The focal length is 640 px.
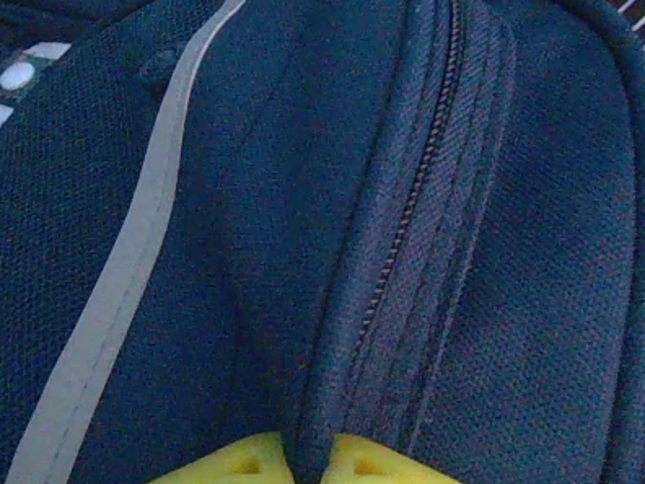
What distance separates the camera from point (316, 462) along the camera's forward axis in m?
0.078

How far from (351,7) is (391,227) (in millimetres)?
43

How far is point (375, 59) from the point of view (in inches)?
3.86

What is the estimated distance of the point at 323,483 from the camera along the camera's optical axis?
75 millimetres

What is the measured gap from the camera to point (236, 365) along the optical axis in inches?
4.11

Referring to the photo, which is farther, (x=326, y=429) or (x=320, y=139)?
(x=320, y=139)

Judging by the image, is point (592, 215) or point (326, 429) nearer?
point (326, 429)

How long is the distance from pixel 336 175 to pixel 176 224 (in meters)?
0.035

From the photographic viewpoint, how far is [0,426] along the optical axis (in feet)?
0.346

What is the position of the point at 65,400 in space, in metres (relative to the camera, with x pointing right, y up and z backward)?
(-0.043, -0.027, -0.105)

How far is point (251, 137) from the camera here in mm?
109

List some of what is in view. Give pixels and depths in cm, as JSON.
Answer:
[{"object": "student bag", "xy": [512, 256], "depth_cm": 10.5}]

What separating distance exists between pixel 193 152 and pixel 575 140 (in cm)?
6.8

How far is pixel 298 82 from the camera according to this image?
10.9 centimetres

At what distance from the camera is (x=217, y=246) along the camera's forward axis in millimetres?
108

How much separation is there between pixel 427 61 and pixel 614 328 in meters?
0.050

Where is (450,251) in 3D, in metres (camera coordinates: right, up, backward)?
(0.019, -0.001, -0.095)
